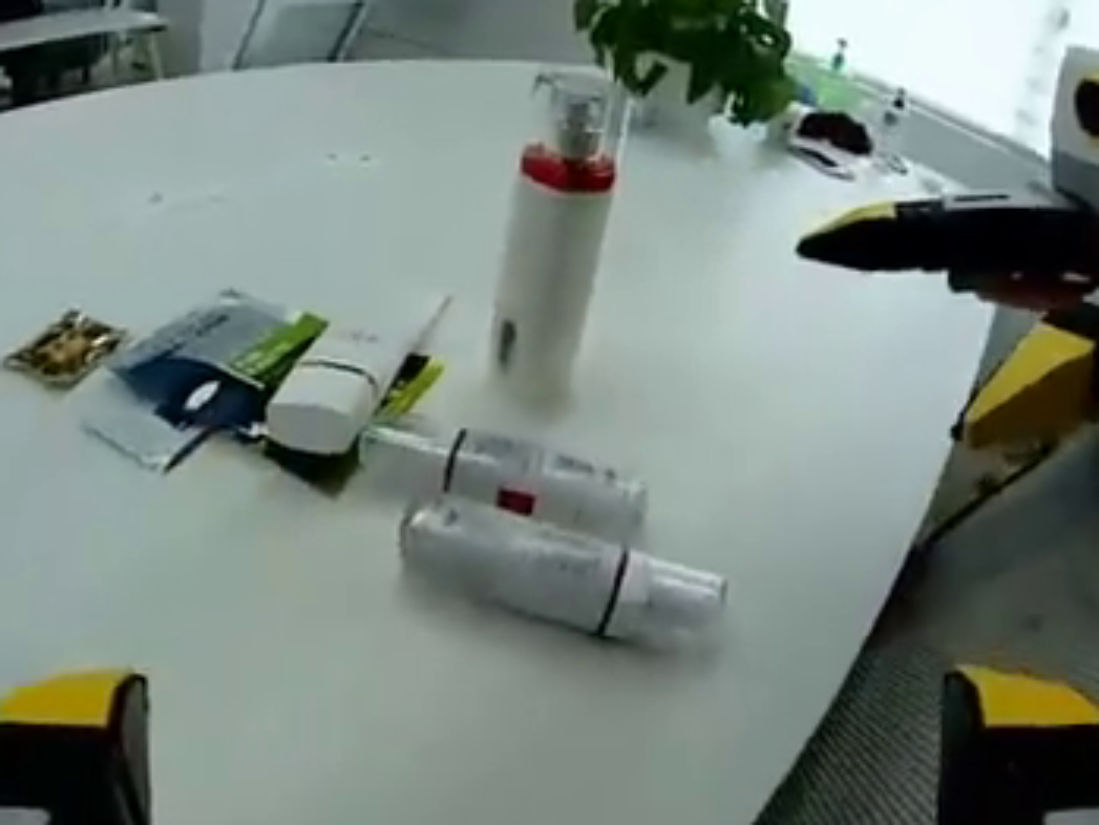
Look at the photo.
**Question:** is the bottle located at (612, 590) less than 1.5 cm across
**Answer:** no

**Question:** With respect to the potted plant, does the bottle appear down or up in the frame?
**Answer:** down

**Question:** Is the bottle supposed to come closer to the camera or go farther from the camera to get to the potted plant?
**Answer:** farther

